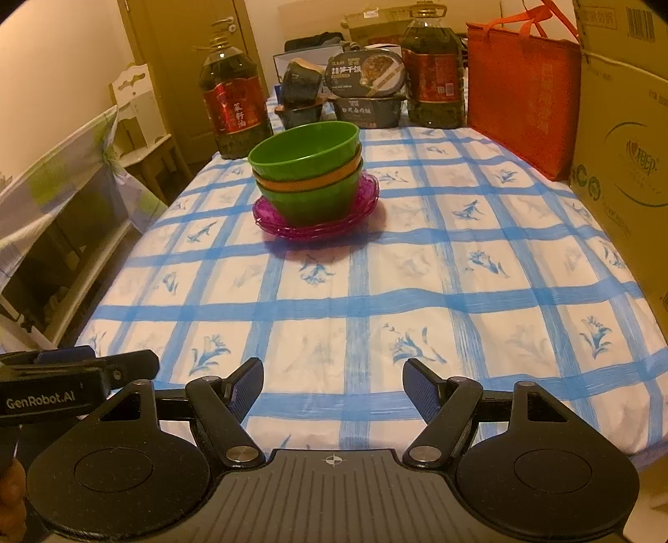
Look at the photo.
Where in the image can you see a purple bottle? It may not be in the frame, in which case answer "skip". skip
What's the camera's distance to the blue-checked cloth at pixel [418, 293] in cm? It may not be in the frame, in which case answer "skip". roughly 33.7 centimetres
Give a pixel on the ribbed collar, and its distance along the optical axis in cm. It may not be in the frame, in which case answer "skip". skip
